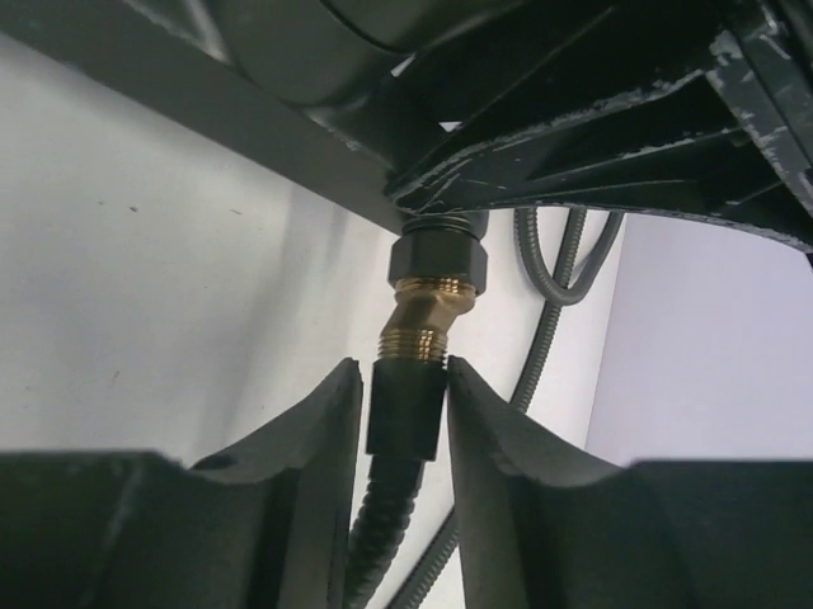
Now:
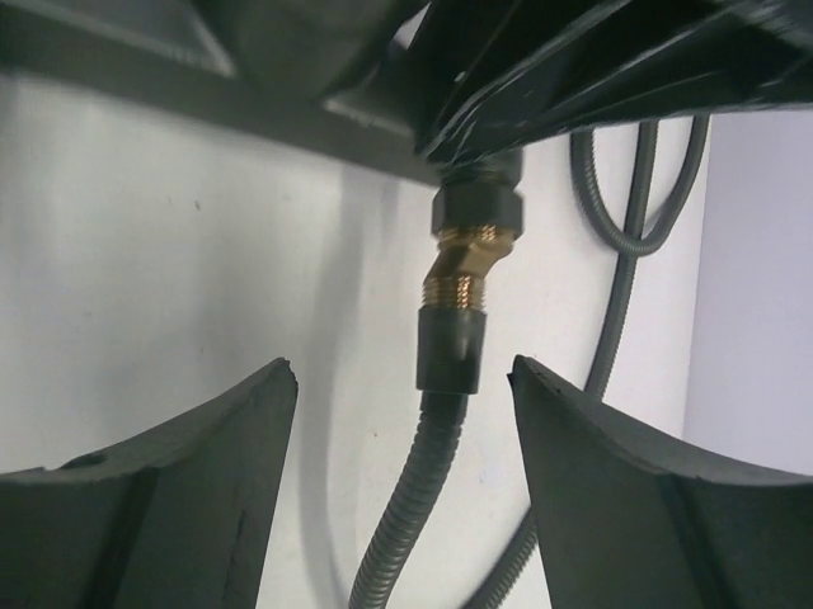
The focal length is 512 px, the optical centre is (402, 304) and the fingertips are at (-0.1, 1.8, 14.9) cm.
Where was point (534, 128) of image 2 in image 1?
[511, 194]
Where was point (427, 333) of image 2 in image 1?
[384, 390]
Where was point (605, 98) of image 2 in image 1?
[586, 181]
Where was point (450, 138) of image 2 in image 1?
[428, 186]
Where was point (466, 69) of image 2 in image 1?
[463, 120]
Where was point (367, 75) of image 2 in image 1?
[355, 101]
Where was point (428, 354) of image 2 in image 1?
[385, 414]
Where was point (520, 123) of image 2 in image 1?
[500, 186]
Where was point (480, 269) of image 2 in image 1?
[443, 324]
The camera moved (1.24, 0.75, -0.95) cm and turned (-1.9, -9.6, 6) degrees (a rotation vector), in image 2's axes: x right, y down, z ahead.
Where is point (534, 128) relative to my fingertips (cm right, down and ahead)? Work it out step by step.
In image 1: (511, 194)
Lens distortion: small
With the camera's turn undone = (511, 194) rotated by (1.9, 9.6, -6) degrees = (592, 154)
Parallax in x = 592 - 534 = 58 px
Pixels from centre = 592 - 402 = 190 px
Depth = (focal length * move right - pixels from centre * move ahead) / parallax = (512 * 1.24 - 190 * (-0.95)) / 58 = (634.88 - (-180.5)) / 58 = 815.38 / 58 = 14.1 cm
Right of the camera = (x - centre x) * depth / focal length = (534 - 402) * 14.1 / 512 = 3.6 cm
Down from the camera = (y - centre y) * depth / focal length = (128 - 304) * 14.1 / 512 = -4.8 cm
Offset = (right, down, depth) - fingertips = (3.6, -4.8, 14.1) - (-0.1, 1.8, 14.9) = (3.7, -6.6, -0.8) cm
Between the fingers? no
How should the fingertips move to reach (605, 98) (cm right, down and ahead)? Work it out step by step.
In image 1: (586, 181)
Lens distortion: small
With the camera's turn undone = (586, 181) rotated by (1.9, 9.6, -6) degrees = (676, 128)
Parallax in x = 676 - 605 = 71 px
Pixels from centre = 676 - 402 = 274 px
Depth = (focal length * move right - pixels from centre * move ahead) / parallax = (512 * 1.24 - 274 * (-0.95)) / 71 = (634.88 - (-260.3)) / 71 = 895.18 / 71 = 12.6 cm
Right of the camera = (x - centre x) * depth / focal length = (605 - 402) * 12.6 / 512 = 5.0 cm
Down from the camera = (y - centre y) * depth / focal length = (98 - 304) * 12.6 / 512 = -5.1 cm
Offset = (right, down, depth) - fingertips = (5.0, -5.1, 12.6) - (-0.1, 1.8, 14.9) = (5.1, -6.9, -2.3) cm
Between the fingers? no
